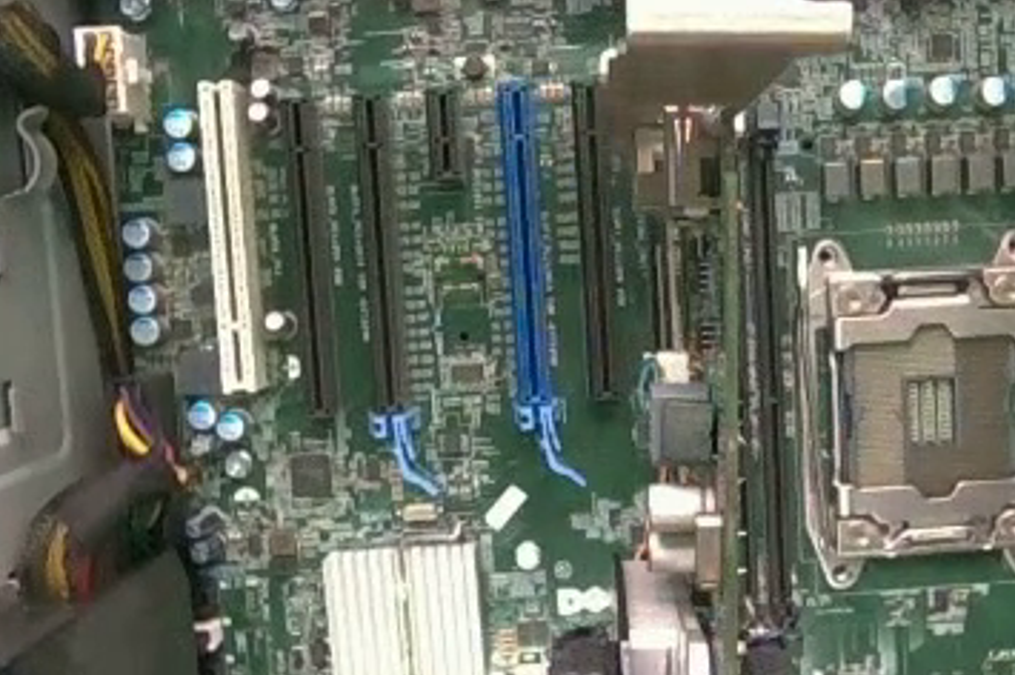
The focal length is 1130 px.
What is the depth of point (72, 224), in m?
0.304
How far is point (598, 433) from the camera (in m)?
0.329
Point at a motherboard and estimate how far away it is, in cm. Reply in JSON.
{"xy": [447, 318], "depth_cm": 32.5}
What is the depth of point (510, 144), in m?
0.316
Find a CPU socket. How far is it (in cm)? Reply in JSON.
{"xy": [930, 444], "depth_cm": 33.1}
